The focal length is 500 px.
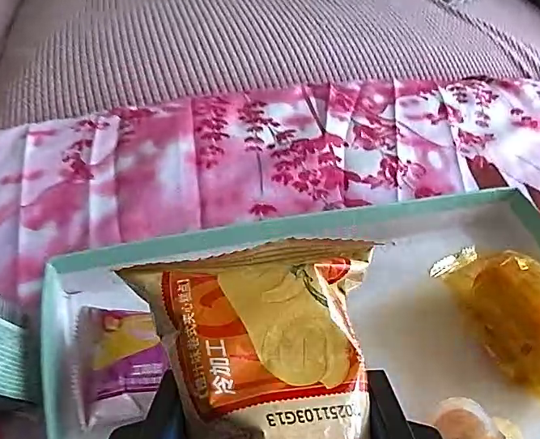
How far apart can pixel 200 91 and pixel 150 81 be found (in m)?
0.05

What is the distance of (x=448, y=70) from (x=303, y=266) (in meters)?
0.43

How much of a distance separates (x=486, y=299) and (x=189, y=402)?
0.19m

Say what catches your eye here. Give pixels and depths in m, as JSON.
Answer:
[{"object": "yellow-wrapped pastry", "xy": [523, 332], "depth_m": 0.225}, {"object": "pink cartoon-print cloth", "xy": [256, 154], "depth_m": 0.339}, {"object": "pink packet", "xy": [118, 372], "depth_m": 0.190}, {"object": "small round orange snack", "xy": [466, 425], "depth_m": 0.186}, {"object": "orange-and-tan snack bag", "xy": [280, 389], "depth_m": 0.095}]

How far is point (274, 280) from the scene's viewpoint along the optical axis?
0.11 meters

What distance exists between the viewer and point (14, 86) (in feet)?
1.37

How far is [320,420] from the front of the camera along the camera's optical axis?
9.2 centimetres

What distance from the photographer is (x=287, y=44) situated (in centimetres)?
44.9

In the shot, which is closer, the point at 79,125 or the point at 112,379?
the point at 112,379

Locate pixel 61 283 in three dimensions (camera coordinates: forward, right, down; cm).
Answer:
(24.4, -10.9, 3.2)

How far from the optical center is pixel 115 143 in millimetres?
342

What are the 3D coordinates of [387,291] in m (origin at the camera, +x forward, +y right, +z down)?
(0.271, 0.066, 0.040)

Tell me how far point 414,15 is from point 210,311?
507 millimetres

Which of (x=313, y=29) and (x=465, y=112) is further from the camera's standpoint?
(x=313, y=29)

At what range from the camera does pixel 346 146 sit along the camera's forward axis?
357 mm

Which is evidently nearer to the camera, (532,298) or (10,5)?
(532,298)

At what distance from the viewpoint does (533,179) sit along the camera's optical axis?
35.9 centimetres

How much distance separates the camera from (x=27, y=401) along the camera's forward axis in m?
0.20
